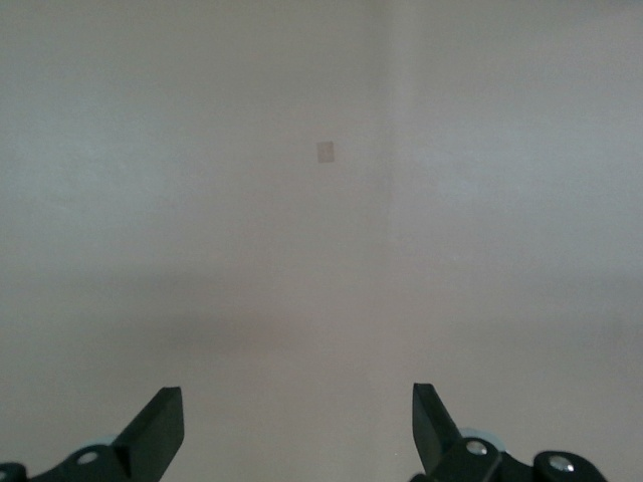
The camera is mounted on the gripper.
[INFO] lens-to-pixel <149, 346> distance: 58 cm.
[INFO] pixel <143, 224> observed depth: 57 cm.
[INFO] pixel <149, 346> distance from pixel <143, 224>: 18 cm.
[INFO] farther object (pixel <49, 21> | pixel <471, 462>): Pixel <49, 21>.
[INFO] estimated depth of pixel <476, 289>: 58 cm.
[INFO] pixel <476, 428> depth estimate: 60 cm.
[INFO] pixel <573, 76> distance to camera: 55 cm.
